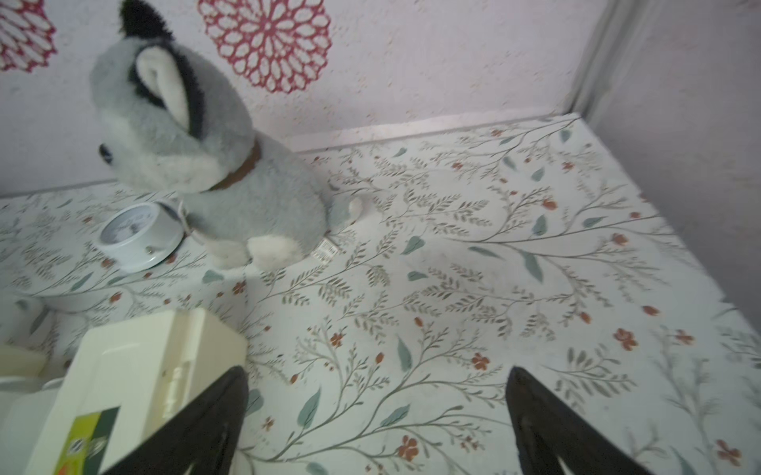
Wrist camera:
Should the jaws be shifted right to match up with the yellow-green label at pixel (83, 451)?
[A] No
[B] Yes
A
How far does the hand have to reach forward to get level with the yellow-green label at pixel (83, 451)?
[A] 120mm
[B] 27mm
[C] 57mm
B
As the gripper's camera sees it, which way, up or down, to aim at the yellow-green label at pixel (83, 451)?
[A] up
[B] down
B
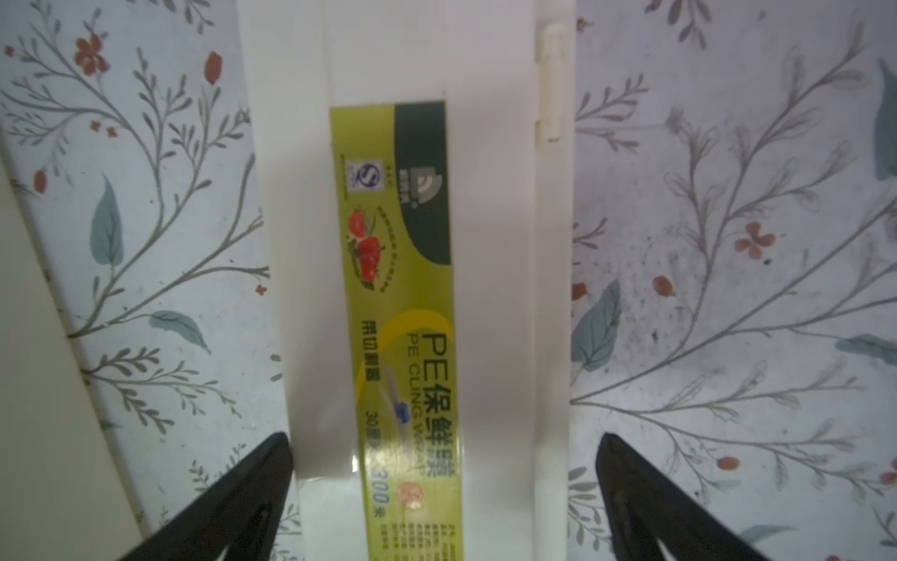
Should the jaws be shifted right to match up with the yellow-green label at pixel (390, 162)?
[A] Yes
[B] No
B
How far does the hand have to reach forward to get level with the yellow-green label at pixel (390, 162)?
[A] 112mm
[B] 51mm
[C] 11mm
[D] 23mm
D
As the gripper's camera sees it, which way, up or down, to aim at the yellow-green label at pixel (390, 162)?
[A] down
[B] up
B
